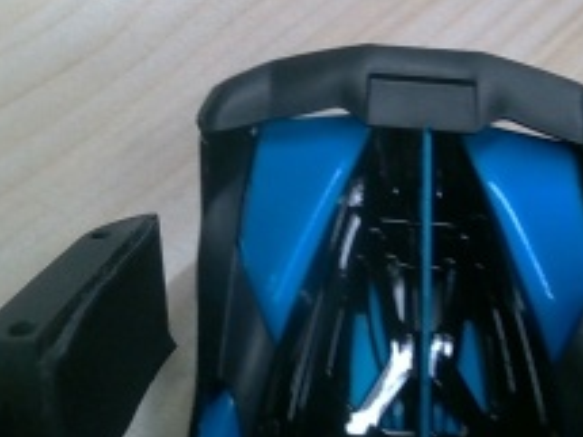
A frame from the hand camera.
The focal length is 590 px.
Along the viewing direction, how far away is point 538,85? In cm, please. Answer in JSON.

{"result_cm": 7.9}

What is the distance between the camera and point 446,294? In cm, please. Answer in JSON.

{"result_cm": 7.5}

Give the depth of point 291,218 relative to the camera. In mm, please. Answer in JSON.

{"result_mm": 78}

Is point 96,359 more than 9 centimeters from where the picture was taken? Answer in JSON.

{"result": false}

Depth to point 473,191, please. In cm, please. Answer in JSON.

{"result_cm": 7.7}

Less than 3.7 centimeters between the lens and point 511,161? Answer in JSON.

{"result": false}

